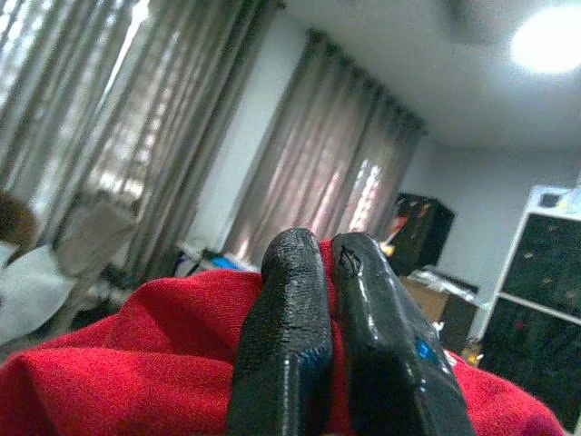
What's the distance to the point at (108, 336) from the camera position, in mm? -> Roughly 96 mm.
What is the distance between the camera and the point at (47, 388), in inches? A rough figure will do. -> Roughly 3 in.
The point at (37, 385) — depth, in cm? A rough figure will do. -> Roughly 7 cm.
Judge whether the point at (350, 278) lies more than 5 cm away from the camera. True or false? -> True.
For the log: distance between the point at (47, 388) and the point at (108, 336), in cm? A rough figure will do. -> Roughly 2 cm.
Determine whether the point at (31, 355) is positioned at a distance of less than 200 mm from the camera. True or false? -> True.
